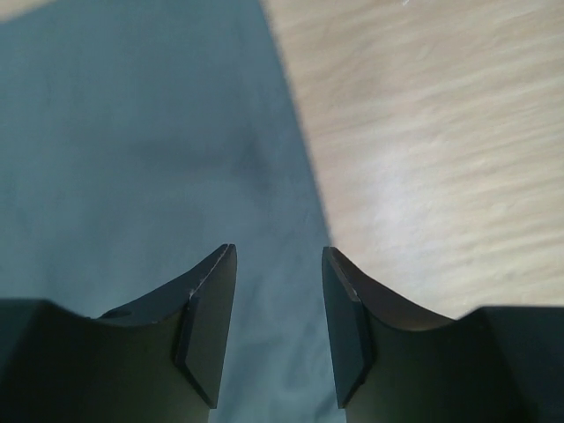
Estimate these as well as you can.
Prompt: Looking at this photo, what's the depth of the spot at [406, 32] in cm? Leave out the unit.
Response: 25.2

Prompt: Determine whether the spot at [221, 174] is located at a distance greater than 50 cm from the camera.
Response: no

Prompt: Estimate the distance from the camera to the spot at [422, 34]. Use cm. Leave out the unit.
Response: 25.2

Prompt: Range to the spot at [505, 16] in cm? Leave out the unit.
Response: 24.7

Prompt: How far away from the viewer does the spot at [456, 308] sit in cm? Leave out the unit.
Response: 29.8

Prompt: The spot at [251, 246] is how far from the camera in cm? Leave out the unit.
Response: 29.3

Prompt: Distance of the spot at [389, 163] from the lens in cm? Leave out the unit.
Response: 27.4

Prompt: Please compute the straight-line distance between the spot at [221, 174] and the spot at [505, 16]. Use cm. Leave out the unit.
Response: 24.1

